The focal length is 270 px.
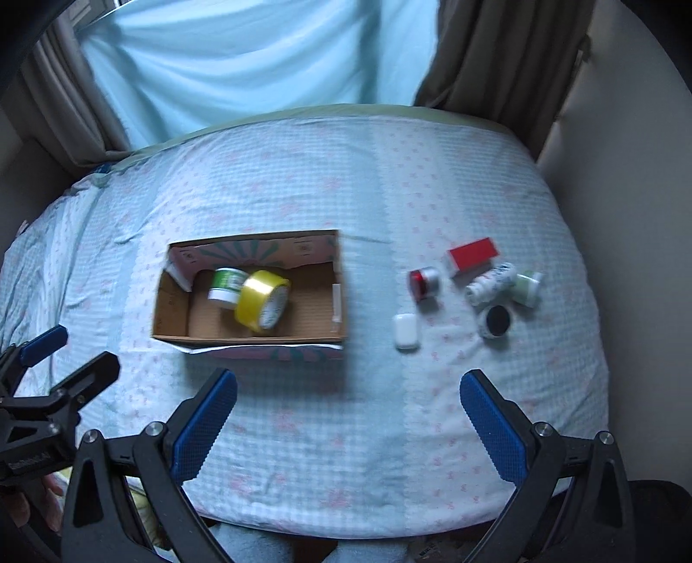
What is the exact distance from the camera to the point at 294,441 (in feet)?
1.199

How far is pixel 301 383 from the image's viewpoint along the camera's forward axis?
0.401m

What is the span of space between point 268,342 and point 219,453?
0.235 m

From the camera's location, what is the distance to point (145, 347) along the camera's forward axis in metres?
0.419

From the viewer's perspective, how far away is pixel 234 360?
412mm

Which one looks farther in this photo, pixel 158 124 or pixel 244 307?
pixel 158 124

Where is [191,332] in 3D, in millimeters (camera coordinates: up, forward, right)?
(-65, 426, -283)

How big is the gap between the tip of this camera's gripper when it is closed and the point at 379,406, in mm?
293

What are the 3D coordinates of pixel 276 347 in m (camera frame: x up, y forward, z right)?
(-0.068, 0.343, -0.093)

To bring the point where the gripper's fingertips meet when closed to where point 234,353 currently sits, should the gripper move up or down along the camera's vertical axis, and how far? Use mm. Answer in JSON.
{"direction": "down", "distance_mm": 48}

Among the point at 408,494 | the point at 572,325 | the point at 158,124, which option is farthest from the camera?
the point at 158,124

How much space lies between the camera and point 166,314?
14.60 inches

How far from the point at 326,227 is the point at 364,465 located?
0.420 meters

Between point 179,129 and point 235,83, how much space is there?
0.345 m

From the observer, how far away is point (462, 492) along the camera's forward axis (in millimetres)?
317

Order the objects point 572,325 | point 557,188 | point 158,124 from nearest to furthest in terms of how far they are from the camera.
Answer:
point 572,325 < point 557,188 < point 158,124

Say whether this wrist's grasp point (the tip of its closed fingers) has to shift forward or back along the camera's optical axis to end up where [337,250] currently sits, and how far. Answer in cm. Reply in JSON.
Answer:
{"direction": "forward", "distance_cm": 24.4}

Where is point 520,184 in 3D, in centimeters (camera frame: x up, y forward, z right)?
(28.6, 52.4, 44.3)

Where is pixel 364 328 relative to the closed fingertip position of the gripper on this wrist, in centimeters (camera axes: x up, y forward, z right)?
(-1.6, 30.3, 2.9)

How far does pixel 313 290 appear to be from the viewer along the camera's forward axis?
0.449 metres

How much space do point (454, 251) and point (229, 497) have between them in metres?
0.582

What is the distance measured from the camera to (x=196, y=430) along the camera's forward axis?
74 mm

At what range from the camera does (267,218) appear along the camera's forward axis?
1.656ft

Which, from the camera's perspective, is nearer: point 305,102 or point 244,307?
point 244,307

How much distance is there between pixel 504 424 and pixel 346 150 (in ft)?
2.060

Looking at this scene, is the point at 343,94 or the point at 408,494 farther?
the point at 343,94

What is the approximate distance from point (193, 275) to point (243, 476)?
377 millimetres
